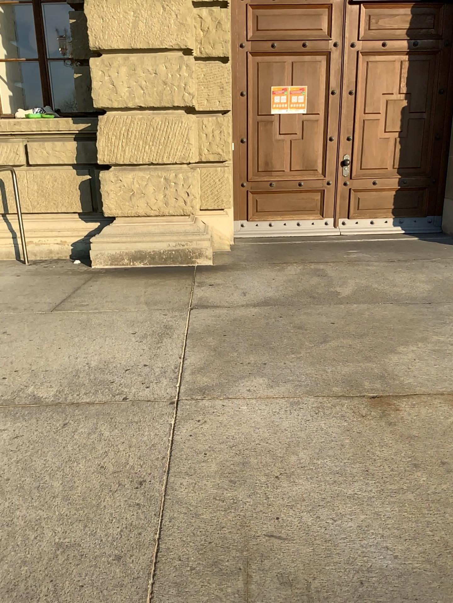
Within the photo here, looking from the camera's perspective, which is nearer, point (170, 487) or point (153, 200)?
point (170, 487)

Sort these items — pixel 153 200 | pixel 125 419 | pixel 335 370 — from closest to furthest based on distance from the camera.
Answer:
pixel 125 419 → pixel 335 370 → pixel 153 200

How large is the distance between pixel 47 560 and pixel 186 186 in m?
3.95

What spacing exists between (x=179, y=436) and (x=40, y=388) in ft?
2.89

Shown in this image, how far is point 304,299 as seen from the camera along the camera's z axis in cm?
392

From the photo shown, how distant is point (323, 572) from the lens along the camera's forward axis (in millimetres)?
1433

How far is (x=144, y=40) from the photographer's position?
4590mm

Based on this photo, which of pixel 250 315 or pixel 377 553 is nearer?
pixel 377 553

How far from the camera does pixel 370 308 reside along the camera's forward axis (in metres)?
3.66

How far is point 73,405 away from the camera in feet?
7.84

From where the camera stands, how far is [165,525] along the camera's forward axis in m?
1.62

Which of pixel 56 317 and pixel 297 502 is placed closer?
pixel 297 502

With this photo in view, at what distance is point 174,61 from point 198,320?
8.78 ft

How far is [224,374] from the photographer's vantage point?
8.71ft

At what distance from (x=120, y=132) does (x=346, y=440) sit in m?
3.82

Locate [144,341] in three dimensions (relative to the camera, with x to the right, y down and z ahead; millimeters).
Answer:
(-507, 290, 3115)

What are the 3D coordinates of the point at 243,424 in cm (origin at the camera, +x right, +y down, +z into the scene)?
(8, 57, 219)

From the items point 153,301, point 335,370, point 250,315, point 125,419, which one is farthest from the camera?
point 153,301

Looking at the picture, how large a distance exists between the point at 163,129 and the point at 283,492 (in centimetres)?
390

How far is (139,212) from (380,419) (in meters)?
3.47

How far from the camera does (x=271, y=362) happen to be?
2793 millimetres

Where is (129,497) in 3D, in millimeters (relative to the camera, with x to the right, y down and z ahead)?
(-335, 708, 1752)

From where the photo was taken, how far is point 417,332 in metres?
3.19
